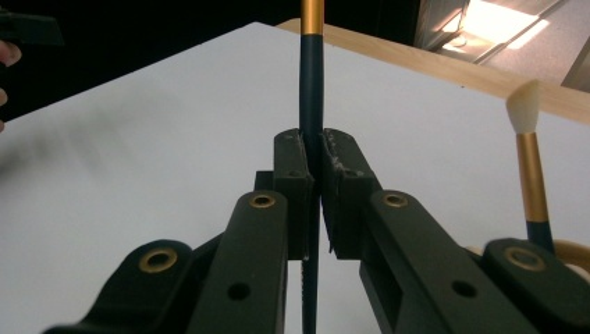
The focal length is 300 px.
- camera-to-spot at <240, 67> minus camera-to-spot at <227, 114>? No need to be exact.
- About 8cm
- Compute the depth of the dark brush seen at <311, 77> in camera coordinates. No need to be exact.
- About 9cm
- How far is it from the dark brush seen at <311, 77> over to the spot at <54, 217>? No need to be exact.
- About 30cm
